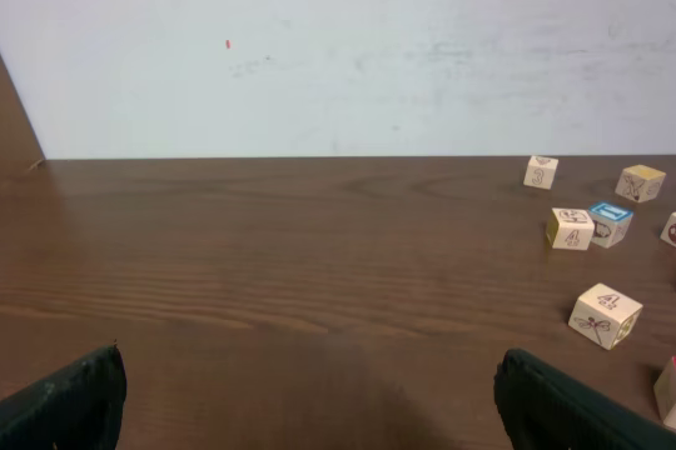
Check: the dragonfly-marked cube located at column 606, row 311 lies to the left of the end effector? No.
Question for the scene: gripper goes 10 in ahead in its facing direction — is the dragonfly-marked cube located at column 606, row 311 still beyond it? No.
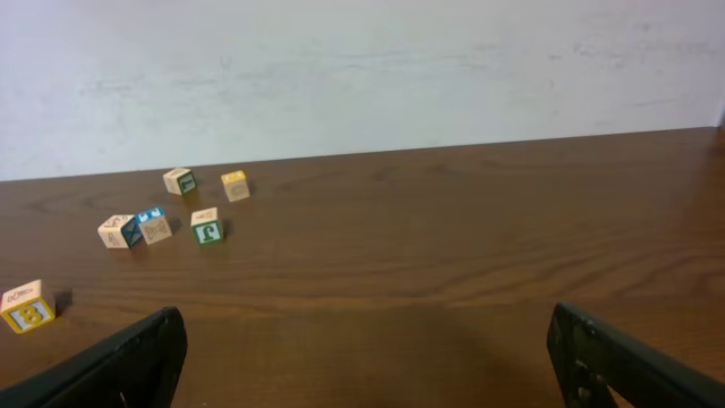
Check: the block located at column 28, row 300 lies to the left of the end effector? Yes.
Question for the scene: gripper goes 3 in ahead in its facing direction — is the block located at column 28, row 300 still beyond it? Yes.
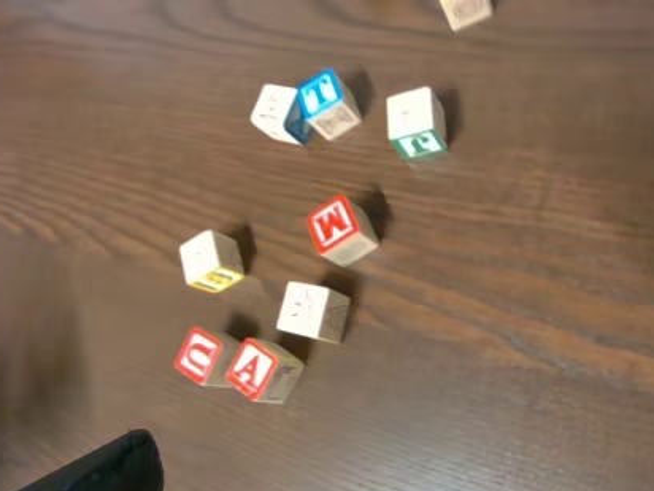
Check: the red-faced block located at column 207, row 350 lies to the left of the end effector? Yes.
Question for the scene: gripper goes 20 in ahead in its facing direction — is the green-marked cube located at column 415, row 110 still beyond it? No.
